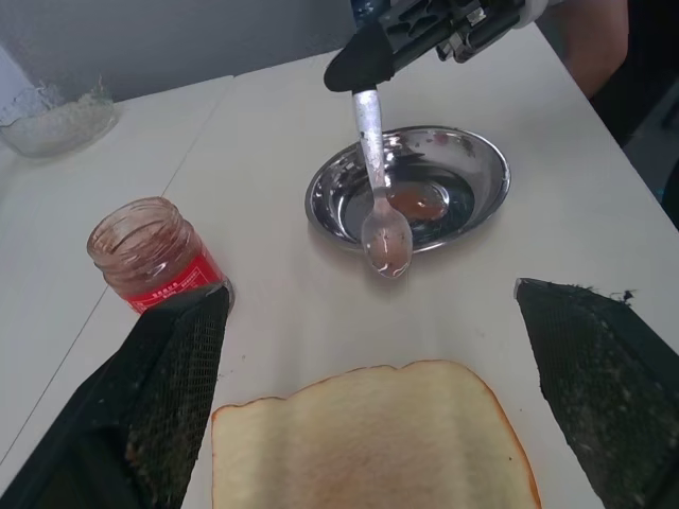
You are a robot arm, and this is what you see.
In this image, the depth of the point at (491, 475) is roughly 162 mm.
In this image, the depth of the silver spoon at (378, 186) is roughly 237 mm.
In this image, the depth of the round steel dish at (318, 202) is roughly 305 mm.
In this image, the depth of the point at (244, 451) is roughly 194 mm.
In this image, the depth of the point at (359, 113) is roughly 226 mm.
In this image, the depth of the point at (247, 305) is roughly 275 mm.
